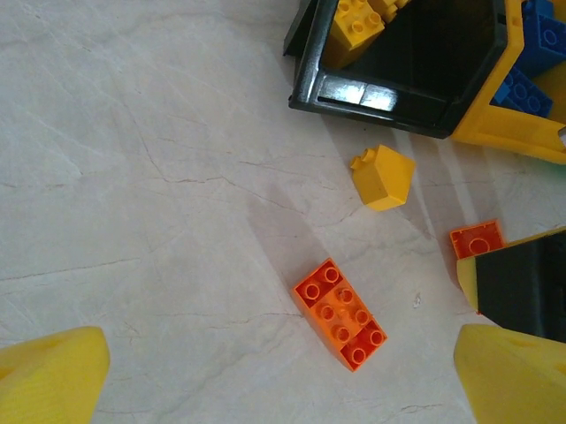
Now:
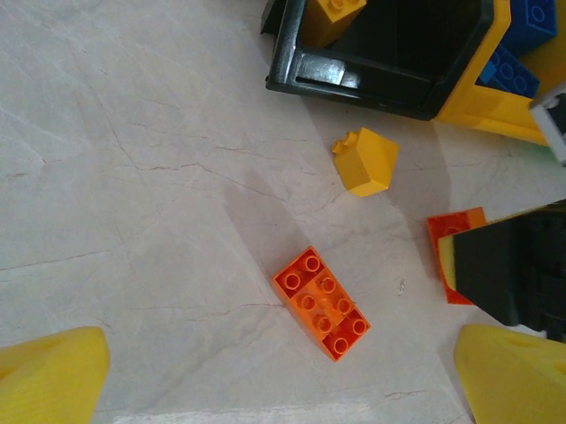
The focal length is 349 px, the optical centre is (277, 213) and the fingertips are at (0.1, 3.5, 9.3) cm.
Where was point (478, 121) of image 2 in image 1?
[492, 139]
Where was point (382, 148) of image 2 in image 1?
[399, 165]
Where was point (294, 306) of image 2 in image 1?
[313, 315]
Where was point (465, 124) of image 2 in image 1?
[480, 143]
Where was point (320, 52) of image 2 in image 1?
[341, 74]
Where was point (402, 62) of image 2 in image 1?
[418, 83]
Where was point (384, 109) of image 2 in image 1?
[401, 128]
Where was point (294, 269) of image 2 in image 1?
[314, 280]
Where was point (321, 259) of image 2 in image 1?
[339, 270]
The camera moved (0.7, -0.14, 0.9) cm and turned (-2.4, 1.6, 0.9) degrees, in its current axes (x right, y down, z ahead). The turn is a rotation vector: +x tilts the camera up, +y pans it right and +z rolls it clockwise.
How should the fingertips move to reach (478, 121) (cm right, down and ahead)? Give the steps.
In image 1: (492, 139)
Lens distortion: small
Corrected for the turn = (492, 139) rotated by (2.4, -1.6, -0.9) degrees = (480, 122)
Shift in x = 480 - 478 = 2 px, too small to triangulate
Depth by eye ≈ 24.3 cm
Right of the camera = (x - centre x) · depth / focal length = (478 - 277) · 24.3 / 349 = 14.0 cm
Down from the camera = (y - centre y) · depth / focal length = (121 - 213) · 24.3 / 349 = -6.4 cm
From the fingertips = (right, down, depth) - fingertips = (14.0, -6.4, 24.3) - (0.1, 3.5, 9.3) = (13.9, -9.9, 15.0) cm
Between the fingers? no
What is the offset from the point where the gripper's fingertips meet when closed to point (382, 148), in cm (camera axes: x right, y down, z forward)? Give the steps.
In image 1: (399, 165)
Lens distortion: small
Corrected for the turn = (399, 165) rotated by (2.4, -1.6, -0.9) degrees = (388, 149)
Shift in x = 388 - 382 = 6 px, too small to triangulate
Depth by eye ≈ 21.8 cm
Right of the camera = (x - centre x) · depth / focal length = (382 - 277) · 21.8 / 349 = 6.6 cm
Down from the camera = (y - centre y) · depth / focal length = (148 - 213) · 21.8 / 349 = -4.1 cm
From the fingertips = (right, down, depth) - fingertips = (6.6, -4.1, 21.8) - (0.1, 3.5, 9.3) = (6.5, -7.6, 12.5) cm
Between the fingers? no
